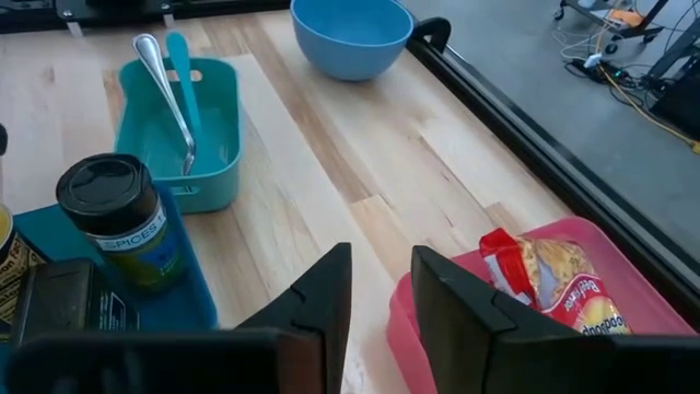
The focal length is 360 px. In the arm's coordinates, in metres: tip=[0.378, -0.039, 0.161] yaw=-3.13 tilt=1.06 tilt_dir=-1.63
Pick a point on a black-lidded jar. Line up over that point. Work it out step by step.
Black-lidded jar: at (120, 223)
Going straight down, the gripper lands at: (330, 388)
Error right in the image: about -0.126 m
Error up in the image: about 0.055 m
Image right, in the arm's axes = (cos(yaw), sin(yaw)) = (cos(-3.13), sin(-3.13)) = (-1.000, -0.012)
Image up, in the arm's axes = (-sin(yaw), cos(yaw)) = (0.012, -1.000)
Move = error right * image right + error up * image up = -0.126 * (-1.000, -0.012) + 0.055 * (0.012, -1.000) = (0.127, -0.053) m
Goal = tip + move = (0.378, -0.039) + (0.127, -0.053) = (0.505, -0.092) m
Length of the move = sqrt(0.127^2 + (-0.053)^2) = 0.138 m
Lined up before the move (within 0.02 m)? 0.138 >= 0.02, so no
